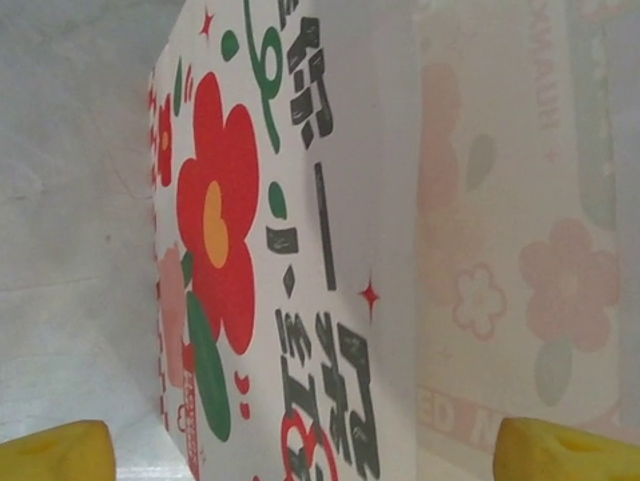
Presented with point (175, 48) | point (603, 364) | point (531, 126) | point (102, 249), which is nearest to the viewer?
point (603, 364)

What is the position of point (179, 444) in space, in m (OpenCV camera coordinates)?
(-0.071, 0.103, 0.259)

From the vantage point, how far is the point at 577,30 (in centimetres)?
18.2

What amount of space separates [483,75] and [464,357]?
0.123 metres

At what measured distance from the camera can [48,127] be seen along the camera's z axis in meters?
0.284

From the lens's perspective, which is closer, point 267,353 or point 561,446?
point 561,446

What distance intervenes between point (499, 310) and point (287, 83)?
0.142 metres

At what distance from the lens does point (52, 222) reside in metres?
0.284

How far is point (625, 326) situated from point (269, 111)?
0.133m

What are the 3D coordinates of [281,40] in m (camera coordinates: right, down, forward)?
(-0.010, -0.049, 0.128)

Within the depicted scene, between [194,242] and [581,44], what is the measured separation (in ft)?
0.530

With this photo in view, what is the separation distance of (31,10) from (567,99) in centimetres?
27.4

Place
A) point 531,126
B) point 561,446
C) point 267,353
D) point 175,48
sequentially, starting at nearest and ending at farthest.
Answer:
point 561,446
point 267,353
point 531,126
point 175,48

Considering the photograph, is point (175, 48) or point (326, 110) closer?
point (326, 110)

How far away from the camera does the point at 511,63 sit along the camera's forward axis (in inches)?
8.20

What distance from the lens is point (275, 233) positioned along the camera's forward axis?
0.446 feet

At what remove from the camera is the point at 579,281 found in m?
0.188

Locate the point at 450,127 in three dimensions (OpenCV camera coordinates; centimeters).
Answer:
(5.9, -5.1, 24.1)

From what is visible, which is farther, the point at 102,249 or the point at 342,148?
the point at 102,249

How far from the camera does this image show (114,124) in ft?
0.986

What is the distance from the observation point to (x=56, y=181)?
28.6cm

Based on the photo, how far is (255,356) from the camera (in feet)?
0.505

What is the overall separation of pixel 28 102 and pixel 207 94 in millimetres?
148
